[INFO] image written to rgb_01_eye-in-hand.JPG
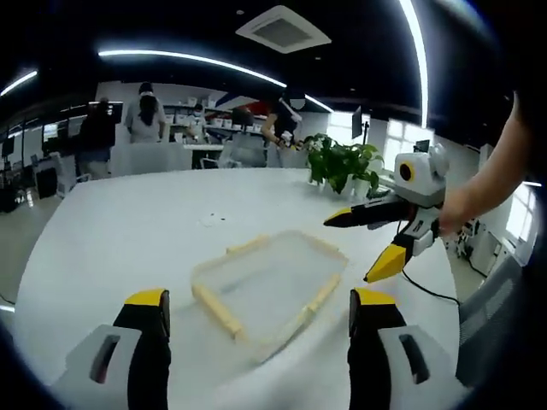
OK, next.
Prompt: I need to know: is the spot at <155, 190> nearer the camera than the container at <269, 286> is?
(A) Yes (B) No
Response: (B)

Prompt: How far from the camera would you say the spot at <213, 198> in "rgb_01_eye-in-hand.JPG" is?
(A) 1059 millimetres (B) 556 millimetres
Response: (B)

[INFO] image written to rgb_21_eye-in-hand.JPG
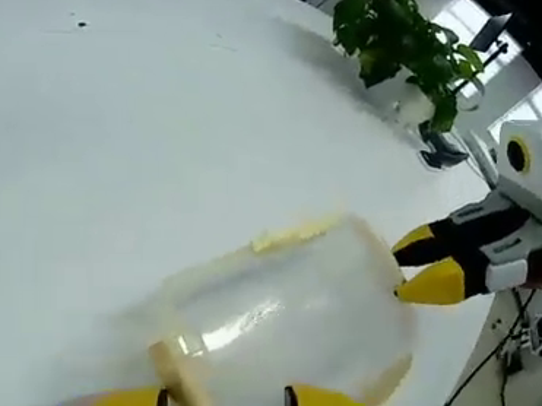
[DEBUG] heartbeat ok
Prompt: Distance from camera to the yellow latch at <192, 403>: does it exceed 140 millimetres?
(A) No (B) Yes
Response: (A)

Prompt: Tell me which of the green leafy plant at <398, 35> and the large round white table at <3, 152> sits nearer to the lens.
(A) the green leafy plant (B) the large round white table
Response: (B)

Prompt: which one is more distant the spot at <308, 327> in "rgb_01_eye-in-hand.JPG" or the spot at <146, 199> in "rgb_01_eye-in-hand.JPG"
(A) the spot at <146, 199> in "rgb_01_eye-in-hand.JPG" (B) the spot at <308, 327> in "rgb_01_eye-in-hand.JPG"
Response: (A)

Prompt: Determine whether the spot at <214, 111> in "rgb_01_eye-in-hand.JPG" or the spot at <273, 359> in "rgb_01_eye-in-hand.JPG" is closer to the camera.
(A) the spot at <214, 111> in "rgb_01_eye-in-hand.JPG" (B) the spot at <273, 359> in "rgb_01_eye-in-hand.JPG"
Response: (B)

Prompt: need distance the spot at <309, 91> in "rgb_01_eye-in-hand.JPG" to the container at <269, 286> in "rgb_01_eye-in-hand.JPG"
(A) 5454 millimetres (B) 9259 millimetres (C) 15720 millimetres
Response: (A)

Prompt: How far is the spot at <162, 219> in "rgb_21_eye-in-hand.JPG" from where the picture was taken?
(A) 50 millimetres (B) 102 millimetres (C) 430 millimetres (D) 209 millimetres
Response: (D)

